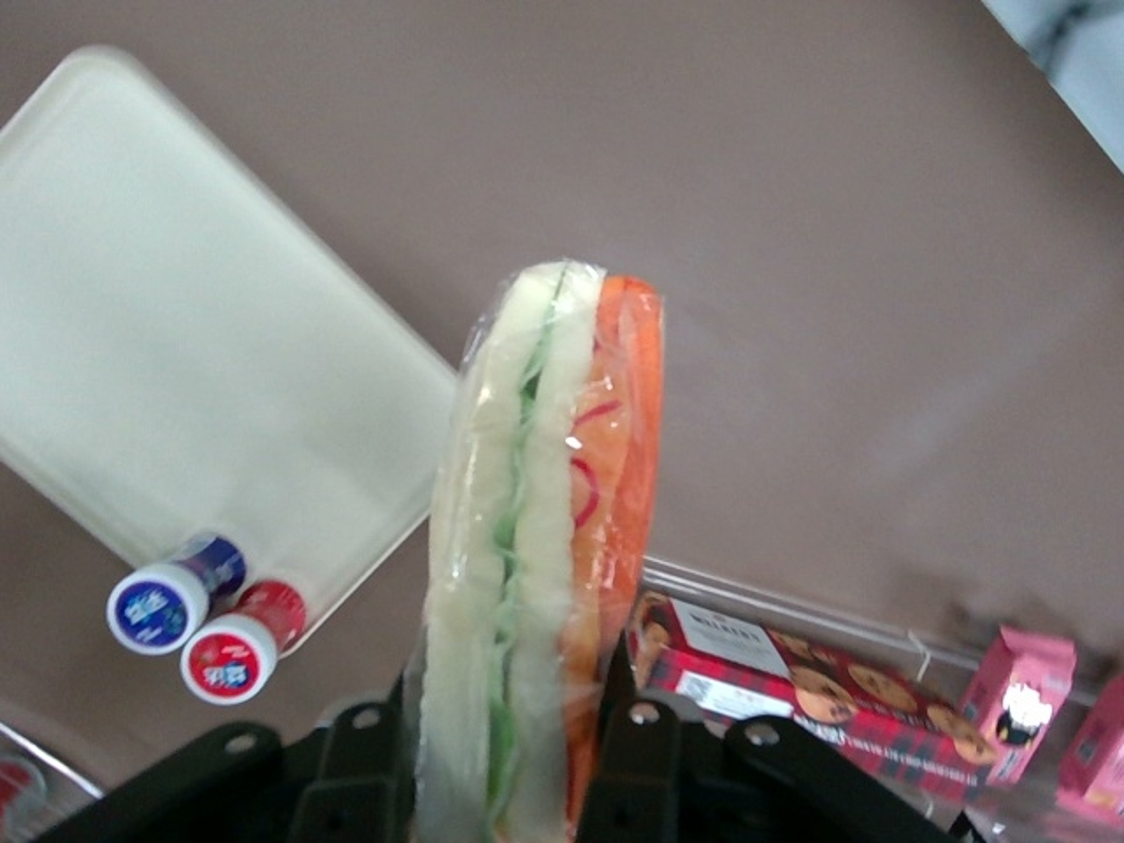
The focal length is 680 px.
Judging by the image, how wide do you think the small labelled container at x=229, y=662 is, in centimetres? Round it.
5 cm.
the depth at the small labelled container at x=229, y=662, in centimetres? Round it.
43 cm.
